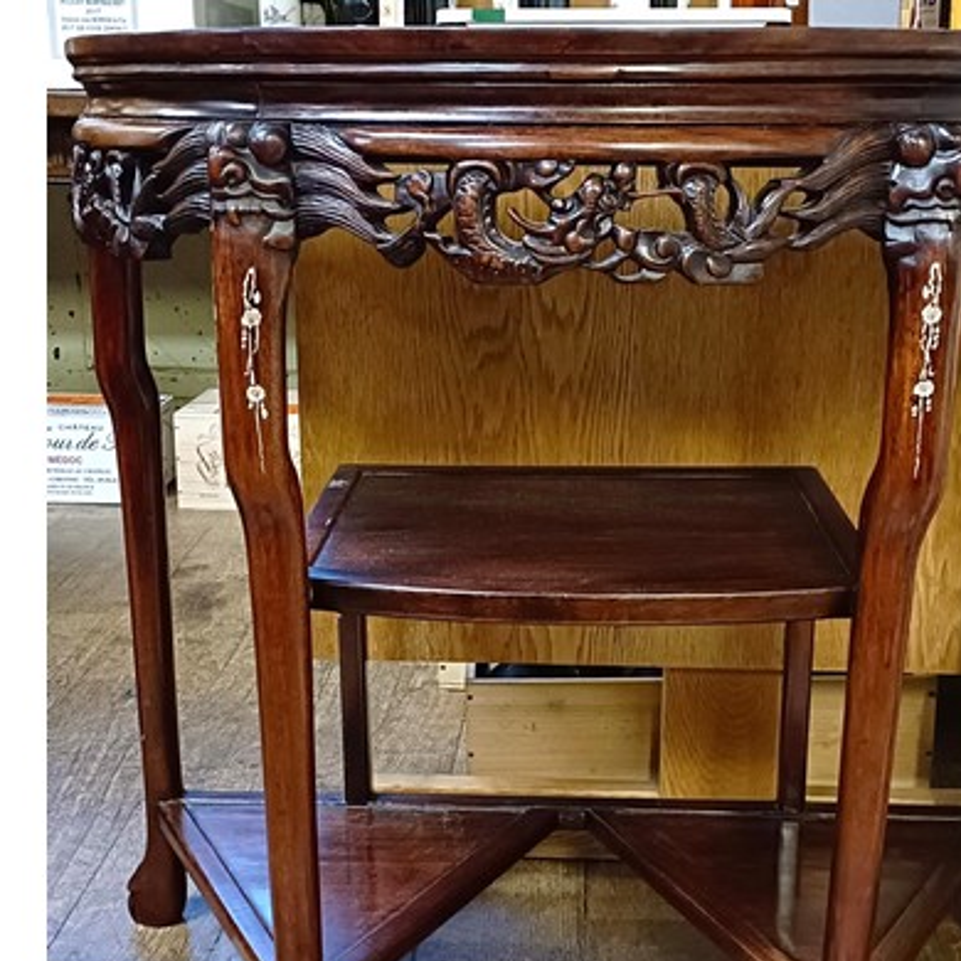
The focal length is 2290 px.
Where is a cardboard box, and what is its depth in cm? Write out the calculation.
Position in the image: (208, 452)
Edge pixels: (176, 486), (294, 390)
Span in pixels = sqrt((294 - 176)^2 + (486 - 390)^2) = 152 px
Actual span: about 23.6 cm
Depth = focal length * actual span / span in pixels = 2290 * 23.6 / 152 = 355.6 cm
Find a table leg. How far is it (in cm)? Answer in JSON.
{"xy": [885, 622], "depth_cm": 160.1}
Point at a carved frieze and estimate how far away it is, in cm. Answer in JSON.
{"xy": [585, 203], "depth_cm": 150.5}
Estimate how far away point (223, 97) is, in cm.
153.3
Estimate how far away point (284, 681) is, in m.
1.620
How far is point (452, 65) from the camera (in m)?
1.490
